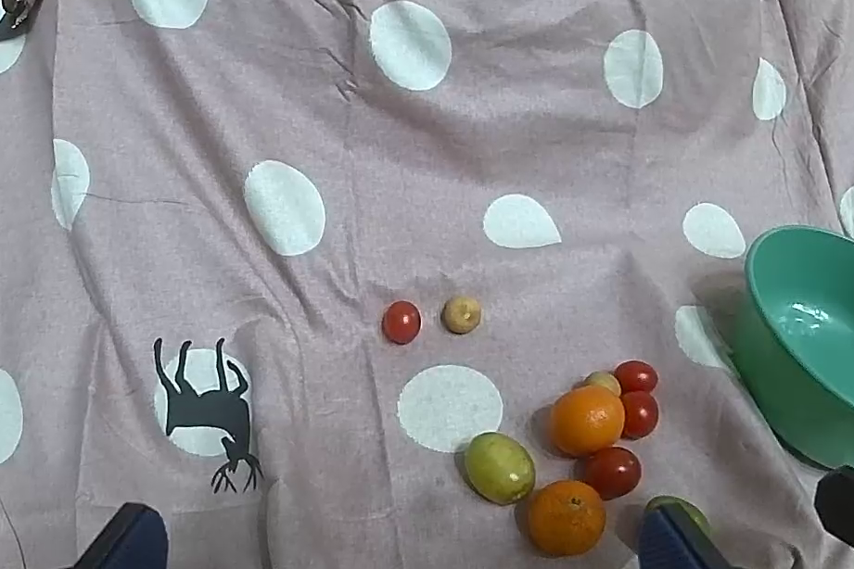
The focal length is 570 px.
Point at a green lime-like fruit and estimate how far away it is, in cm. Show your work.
Pixel: (498, 467)
Opposite edges: (476, 490), (521, 445)
Span in pixels = sqrt((521 - 476)^2 + (490 - 445)^2) = 64 px
Actual span ≈ 3.5 cm
Distance = focal length * actual span / span in pixels = 570 * 3.5 / 64 = 31.2 cm
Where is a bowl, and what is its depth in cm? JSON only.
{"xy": [837, 337], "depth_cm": 38.3}
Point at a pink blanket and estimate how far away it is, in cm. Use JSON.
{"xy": [539, 73], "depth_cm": 41.1}
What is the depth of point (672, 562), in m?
0.093
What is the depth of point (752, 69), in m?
0.454
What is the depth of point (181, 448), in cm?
33.3
